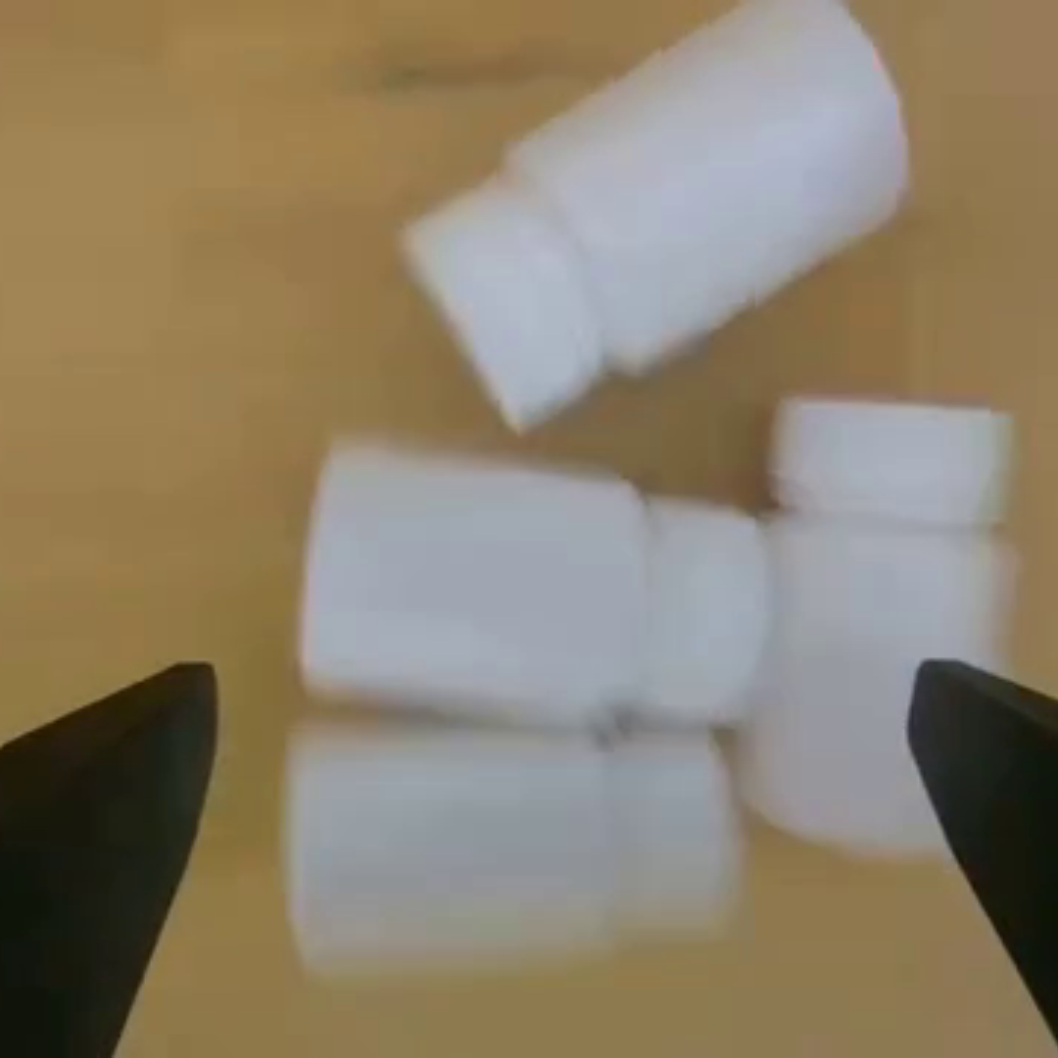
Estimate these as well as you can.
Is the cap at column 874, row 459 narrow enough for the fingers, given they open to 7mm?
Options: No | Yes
No

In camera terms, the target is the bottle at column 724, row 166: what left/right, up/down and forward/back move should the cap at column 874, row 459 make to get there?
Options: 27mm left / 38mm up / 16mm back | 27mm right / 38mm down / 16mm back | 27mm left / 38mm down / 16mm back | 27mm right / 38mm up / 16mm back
27mm left / 38mm up / 16mm back

